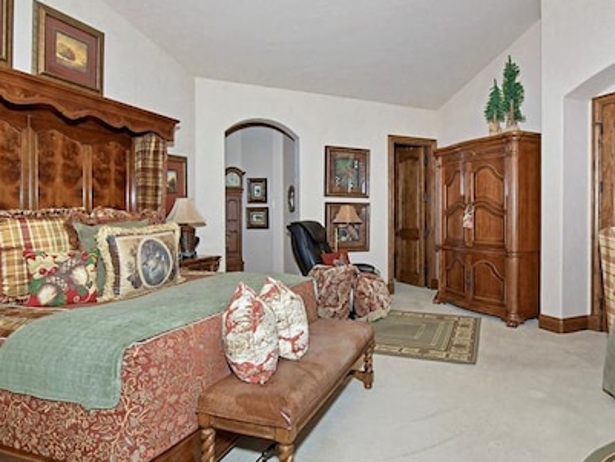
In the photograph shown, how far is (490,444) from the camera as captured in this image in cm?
224

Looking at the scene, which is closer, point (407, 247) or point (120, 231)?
point (120, 231)

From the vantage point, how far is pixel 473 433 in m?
2.35

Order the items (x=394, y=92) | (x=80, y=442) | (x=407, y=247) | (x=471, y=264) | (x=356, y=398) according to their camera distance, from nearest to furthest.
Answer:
(x=80, y=442) < (x=356, y=398) < (x=471, y=264) < (x=394, y=92) < (x=407, y=247)

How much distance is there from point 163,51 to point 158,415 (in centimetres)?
406

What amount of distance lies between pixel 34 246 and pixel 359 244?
4.26 meters

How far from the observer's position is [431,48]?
5032mm

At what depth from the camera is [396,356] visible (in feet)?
11.8

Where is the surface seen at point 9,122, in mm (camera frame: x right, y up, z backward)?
(-2019, 750, -3174)

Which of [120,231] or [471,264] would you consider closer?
[120,231]

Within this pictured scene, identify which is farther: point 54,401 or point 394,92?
point 394,92

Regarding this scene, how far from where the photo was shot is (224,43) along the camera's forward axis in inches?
183

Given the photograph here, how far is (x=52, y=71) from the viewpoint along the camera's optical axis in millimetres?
3435

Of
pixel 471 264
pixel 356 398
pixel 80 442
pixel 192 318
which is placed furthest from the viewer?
pixel 471 264

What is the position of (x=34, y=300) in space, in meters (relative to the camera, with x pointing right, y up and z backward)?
(-1.44, -0.36, -2.49)

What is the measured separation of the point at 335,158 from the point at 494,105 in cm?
218

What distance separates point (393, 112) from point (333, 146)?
112 centimetres

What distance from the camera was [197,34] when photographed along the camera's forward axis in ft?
14.7

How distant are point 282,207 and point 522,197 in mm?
4129

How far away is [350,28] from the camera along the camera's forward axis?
457 centimetres

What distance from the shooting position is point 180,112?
5012 millimetres

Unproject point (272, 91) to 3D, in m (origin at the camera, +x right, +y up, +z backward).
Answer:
(-0.44, 1.82, -5.74)

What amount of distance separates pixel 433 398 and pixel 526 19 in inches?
170
